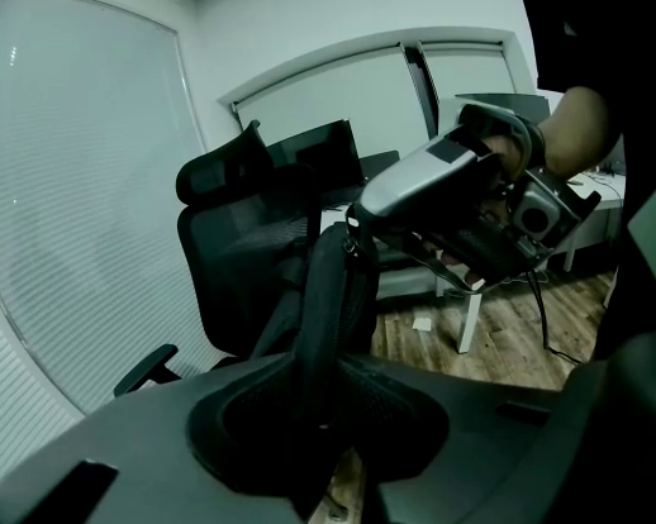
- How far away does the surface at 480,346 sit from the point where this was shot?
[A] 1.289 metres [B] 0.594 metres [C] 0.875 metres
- C
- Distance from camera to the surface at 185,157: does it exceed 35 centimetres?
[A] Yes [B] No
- A
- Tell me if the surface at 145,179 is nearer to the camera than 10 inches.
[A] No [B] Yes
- A
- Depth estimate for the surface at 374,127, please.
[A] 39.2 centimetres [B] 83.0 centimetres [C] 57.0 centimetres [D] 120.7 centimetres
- D
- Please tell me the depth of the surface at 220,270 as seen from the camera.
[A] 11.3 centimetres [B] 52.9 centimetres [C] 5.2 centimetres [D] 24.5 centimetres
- B
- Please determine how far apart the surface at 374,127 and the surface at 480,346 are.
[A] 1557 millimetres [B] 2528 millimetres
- A
